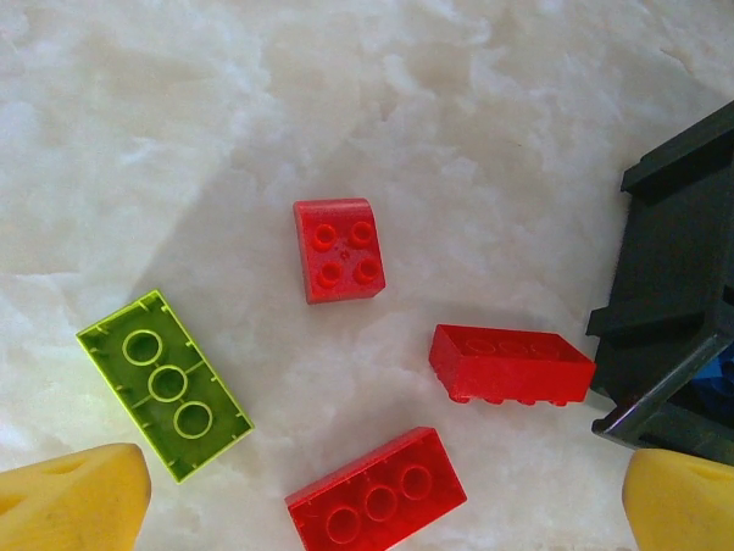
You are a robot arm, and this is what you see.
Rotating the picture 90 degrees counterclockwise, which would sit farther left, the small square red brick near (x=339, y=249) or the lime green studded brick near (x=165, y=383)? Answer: the small square red brick
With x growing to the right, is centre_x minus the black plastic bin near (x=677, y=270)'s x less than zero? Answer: yes
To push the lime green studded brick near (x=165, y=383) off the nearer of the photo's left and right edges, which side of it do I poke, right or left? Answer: right
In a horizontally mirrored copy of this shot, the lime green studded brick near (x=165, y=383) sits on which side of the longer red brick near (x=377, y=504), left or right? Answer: right
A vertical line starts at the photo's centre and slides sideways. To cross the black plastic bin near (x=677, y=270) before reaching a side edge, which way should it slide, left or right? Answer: right
